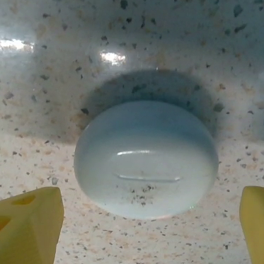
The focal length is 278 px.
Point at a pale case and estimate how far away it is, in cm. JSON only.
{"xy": [146, 159], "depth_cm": 8.2}
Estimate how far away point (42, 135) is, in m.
0.10
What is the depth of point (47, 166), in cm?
11.4
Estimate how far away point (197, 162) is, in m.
0.08
